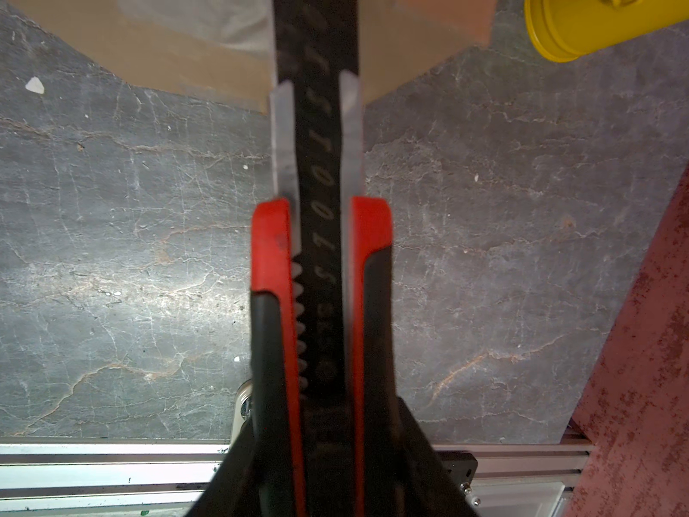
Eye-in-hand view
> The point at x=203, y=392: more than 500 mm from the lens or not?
nope
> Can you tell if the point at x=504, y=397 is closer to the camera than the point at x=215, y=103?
nope
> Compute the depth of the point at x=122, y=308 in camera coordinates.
204 mm
